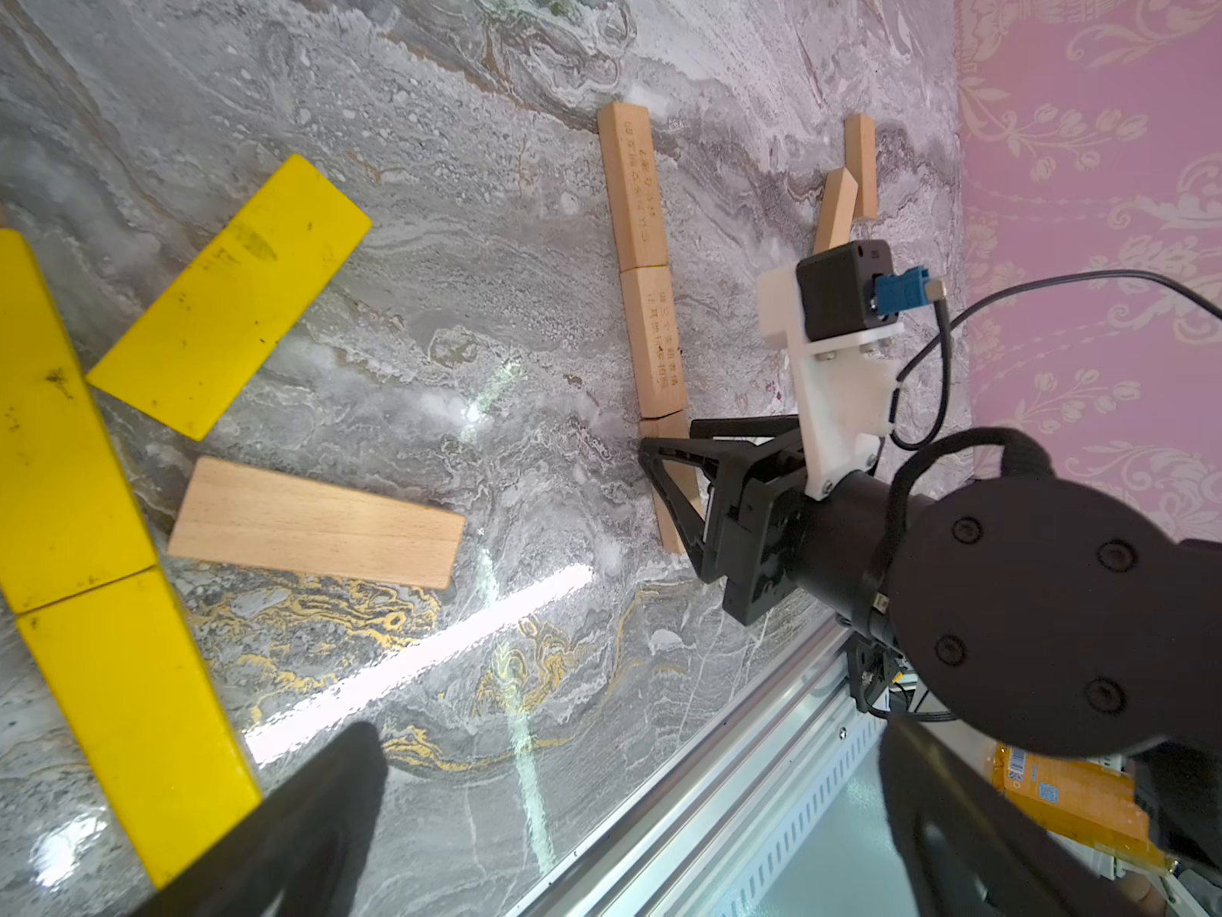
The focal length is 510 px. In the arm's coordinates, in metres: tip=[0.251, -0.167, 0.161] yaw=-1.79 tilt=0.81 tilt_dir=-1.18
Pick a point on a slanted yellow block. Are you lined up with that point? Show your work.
Slanted yellow block: at (188, 354)
Spot straight below the gripper: (403, 578)
Error right in the image ≈ -0.061 m
Error up in the image ≈ 0.076 m
Image right, in the arm's axes = (cos(yaw), sin(yaw)) = (cos(-1.79), sin(-1.79)) = (-0.217, -0.976)
Image up, in the arm's axes = (-sin(yaw), cos(yaw)) = (0.976, -0.217)
Move = error right · image right + error up · image up = -0.061 · (-0.217, -0.976) + 0.076 · (0.976, -0.217) = (0.087, 0.043) m
Goal = tip + move = (0.251, -0.167) + (0.087, 0.043) = (0.338, -0.124) m
Distance to move = √(0.087² + 0.043²) = 0.097 m
Lined up (within 0.02 m)? 0.097 ≥ 0.02, so no
